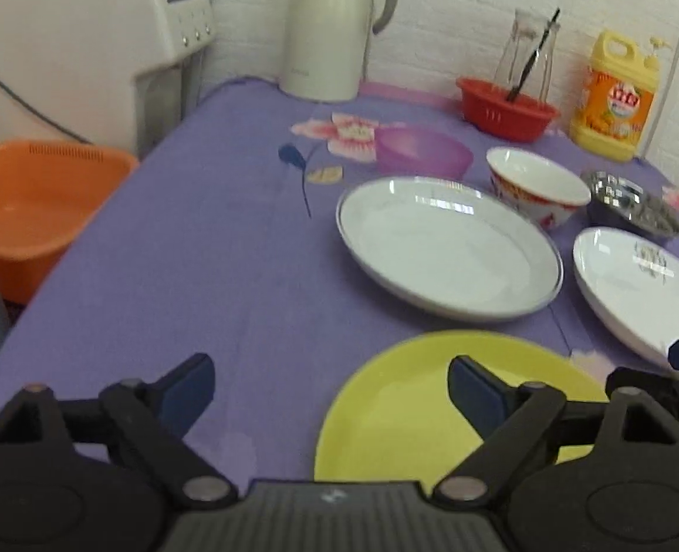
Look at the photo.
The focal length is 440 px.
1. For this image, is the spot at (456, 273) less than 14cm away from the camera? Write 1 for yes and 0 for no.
0
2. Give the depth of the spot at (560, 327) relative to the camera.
about 28.7cm
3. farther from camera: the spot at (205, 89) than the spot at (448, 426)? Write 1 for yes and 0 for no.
1
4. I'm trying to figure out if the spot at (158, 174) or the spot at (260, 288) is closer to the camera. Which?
the spot at (260, 288)
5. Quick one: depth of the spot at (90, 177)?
about 57.0cm
